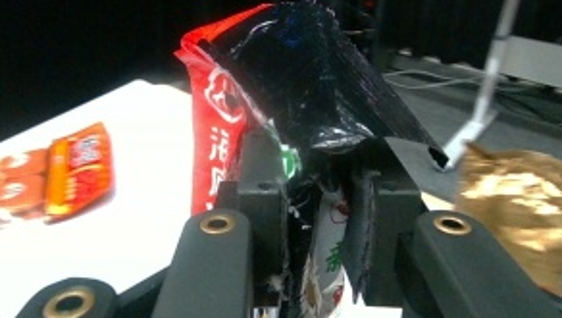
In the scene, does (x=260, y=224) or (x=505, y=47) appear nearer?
(x=260, y=224)

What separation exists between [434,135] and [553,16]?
0.63m

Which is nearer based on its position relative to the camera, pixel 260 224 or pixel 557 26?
pixel 260 224

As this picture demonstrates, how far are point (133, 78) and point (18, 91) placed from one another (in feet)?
1.47

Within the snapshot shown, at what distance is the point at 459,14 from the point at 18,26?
6.188ft

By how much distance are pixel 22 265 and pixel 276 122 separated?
0.47m

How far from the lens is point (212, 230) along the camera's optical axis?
7.1 cm

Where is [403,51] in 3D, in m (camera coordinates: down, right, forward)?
(-0.605, 0.683, 2.336)

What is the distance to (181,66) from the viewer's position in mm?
1782

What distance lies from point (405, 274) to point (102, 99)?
29.42 inches

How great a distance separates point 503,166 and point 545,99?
194.3 cm

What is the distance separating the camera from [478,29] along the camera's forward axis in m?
2.03

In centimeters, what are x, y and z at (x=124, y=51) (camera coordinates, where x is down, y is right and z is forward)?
(-39.6, -57.5, 150.0)

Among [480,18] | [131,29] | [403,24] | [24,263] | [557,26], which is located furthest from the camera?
[403,24]

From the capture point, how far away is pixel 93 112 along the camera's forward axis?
2.285 ft

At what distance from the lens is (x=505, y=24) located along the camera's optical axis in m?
1.49

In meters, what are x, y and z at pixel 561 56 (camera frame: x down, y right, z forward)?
(-0.355, 0.971, 1.456)

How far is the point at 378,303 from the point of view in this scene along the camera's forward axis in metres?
0.09

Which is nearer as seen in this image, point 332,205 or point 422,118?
point 332,205

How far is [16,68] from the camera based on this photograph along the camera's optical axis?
1171 millimetres

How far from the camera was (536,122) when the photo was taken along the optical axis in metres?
1.79

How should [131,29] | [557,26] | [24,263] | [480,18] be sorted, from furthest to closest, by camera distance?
[480,18]
[557,26]
[131,29]
[24,263]

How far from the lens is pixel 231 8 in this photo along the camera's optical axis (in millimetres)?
1648
